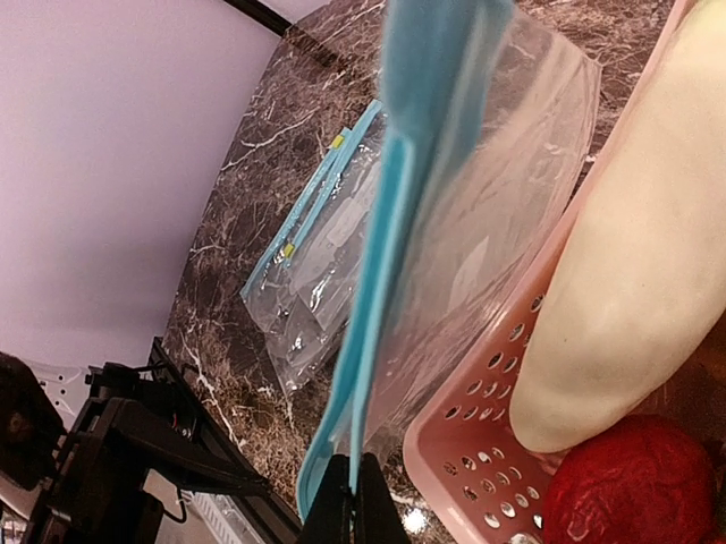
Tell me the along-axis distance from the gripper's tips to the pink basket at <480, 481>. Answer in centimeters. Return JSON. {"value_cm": 3}
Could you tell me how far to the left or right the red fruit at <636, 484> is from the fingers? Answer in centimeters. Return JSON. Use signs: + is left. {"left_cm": -9}
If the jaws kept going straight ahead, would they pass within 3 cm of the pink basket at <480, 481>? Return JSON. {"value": false}
